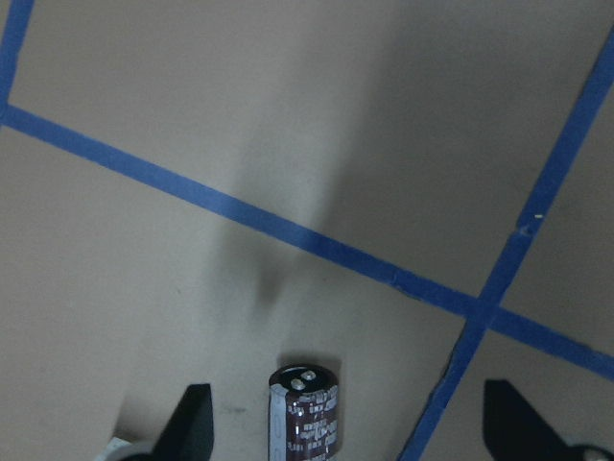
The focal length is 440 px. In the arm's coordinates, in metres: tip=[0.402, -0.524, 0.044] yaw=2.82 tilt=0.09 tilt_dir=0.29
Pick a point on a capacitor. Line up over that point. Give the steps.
Capacitor: pixel (304, 415)
Going straight down, the gripper lands at: (343, 343)
Error right in the picture ≈ -0.016 m
Error up in the picture ≈ -0.019 m
Picture right, in the arm's axes = (cos(yaw), sin(yaw)) = (cos(2.82), sin(2.82)) = (-0.949, 0.316)
Picture up, in the arm's axes = (-sin(yaw), cos(yaw)) = (-0.316, -0.949)
Move = error right × picture right + error up × picture up = -0.016 × (-0.949, 0.316) + (-0.019) × (-0.316, -0.949) = (0.021, 0.013) m
Target = tip + move = (0.402, -0.524) + (0.021, 0.013) = (0.423, -0.511) m
Length of the move = √(0.021² + 0.013²) = 0.025 m
Lined up to begin with (within 0.02 m)? 0.025 ≥ 0.02, so no
